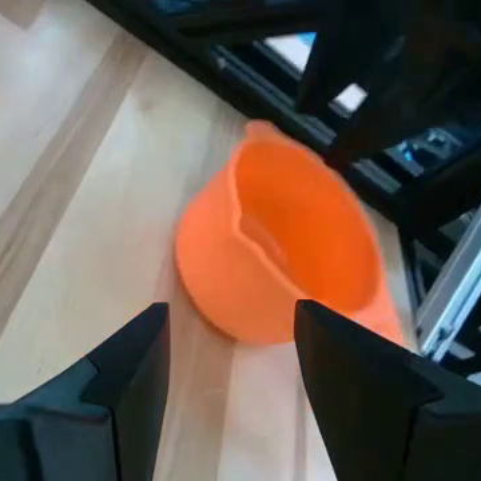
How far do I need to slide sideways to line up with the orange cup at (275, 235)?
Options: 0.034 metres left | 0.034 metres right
0.034 metres right
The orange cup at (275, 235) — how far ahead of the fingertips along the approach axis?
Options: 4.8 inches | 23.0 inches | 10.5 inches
4.8 inches
